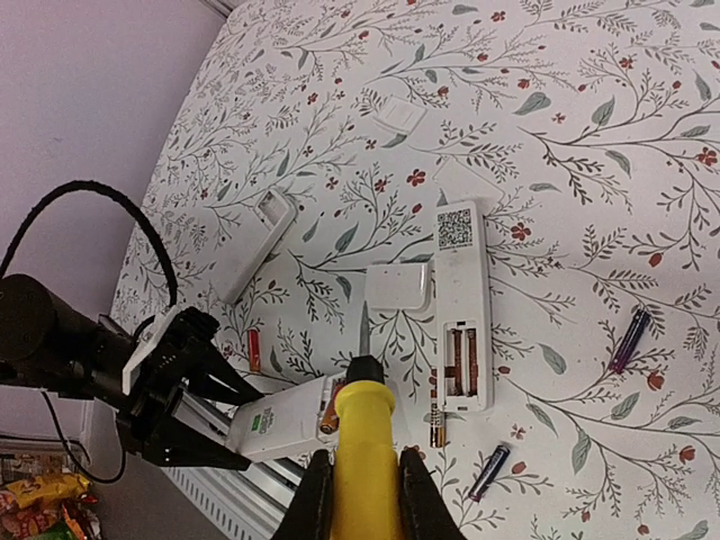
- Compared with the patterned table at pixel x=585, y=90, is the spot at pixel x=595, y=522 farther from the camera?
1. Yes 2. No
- 2
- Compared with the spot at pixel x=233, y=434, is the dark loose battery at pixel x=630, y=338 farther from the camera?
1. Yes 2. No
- 2
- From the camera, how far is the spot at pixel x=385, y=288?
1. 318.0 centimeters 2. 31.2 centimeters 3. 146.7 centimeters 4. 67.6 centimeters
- 2
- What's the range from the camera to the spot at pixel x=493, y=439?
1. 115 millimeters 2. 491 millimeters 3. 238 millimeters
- 3
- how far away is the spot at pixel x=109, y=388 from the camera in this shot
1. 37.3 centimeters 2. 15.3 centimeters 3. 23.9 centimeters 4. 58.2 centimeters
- 3
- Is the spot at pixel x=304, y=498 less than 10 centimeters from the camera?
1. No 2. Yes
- 2
